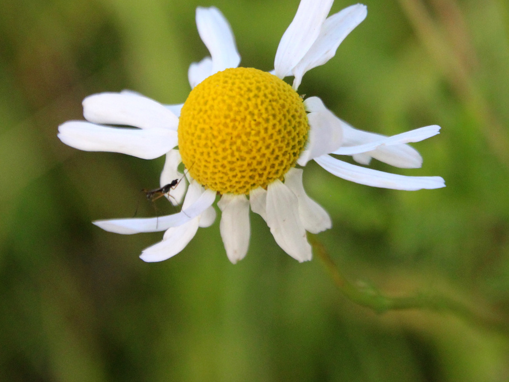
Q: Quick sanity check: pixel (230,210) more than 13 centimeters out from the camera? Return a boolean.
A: False
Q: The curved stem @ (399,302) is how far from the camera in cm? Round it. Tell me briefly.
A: Close to 7 centimeters.
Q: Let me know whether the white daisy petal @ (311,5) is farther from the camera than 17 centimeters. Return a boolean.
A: False
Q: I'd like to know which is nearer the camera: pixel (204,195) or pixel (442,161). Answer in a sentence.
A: That's pixel (204,195).
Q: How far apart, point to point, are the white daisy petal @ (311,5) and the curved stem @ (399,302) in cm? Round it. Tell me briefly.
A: About 2 centimeters apart.
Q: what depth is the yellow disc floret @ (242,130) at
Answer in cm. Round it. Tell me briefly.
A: Roughly 6 centimeters from the viewpoint.
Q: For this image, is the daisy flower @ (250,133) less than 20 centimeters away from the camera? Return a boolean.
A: True
